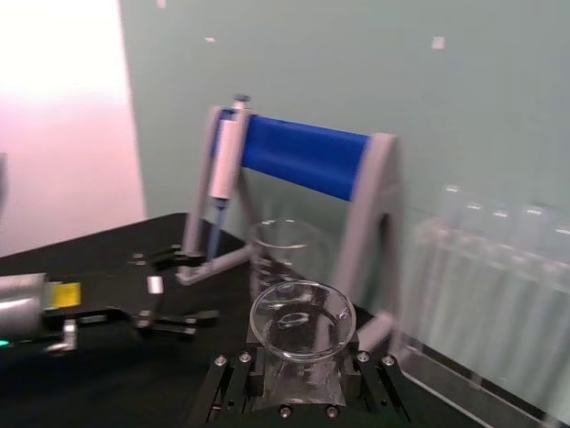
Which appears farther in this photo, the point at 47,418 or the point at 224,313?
the point at 224,313

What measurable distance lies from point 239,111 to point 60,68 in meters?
0.614

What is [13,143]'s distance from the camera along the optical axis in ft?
2.657

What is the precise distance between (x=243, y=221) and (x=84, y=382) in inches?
15.39

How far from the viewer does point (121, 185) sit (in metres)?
1.001

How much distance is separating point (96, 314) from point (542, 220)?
0.389m

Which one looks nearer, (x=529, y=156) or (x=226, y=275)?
(x=529, y=156)

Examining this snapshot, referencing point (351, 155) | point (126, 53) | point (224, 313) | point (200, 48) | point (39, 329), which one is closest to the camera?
point (39, 329)

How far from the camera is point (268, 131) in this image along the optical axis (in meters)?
0.451

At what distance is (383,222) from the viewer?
0.397 m

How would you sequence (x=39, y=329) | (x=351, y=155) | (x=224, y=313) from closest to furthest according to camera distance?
(x=39, y=329)
(x=351, y=155)
(x=224, y=313)

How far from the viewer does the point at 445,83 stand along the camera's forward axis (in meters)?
0.377

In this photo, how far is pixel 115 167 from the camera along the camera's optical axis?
975 millimetres

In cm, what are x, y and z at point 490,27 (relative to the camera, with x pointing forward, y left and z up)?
(33.4, -19.2, 17.4)

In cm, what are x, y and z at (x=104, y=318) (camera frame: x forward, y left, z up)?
(32.3, 16.4, -9.5)

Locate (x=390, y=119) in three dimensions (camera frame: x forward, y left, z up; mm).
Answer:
(432, -127, 113)

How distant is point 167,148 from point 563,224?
78.1cm

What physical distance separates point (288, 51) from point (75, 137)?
638 mm

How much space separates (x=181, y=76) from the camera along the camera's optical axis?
2.441ft

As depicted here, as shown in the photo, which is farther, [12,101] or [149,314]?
[12,101]

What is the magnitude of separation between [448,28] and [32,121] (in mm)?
872

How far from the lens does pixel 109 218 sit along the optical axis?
1012mm

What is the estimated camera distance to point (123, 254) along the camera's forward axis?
0.659 m
